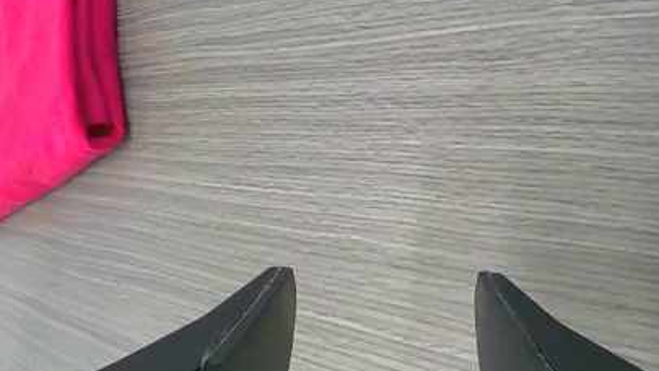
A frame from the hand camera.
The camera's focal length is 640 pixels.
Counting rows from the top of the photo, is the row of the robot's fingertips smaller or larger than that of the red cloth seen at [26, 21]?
Larger.
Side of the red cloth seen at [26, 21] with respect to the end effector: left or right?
Left.
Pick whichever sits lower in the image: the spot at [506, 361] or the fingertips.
The spot at [506, 361].
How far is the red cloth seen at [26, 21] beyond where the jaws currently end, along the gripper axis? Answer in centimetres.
About 26.7 centimetres.
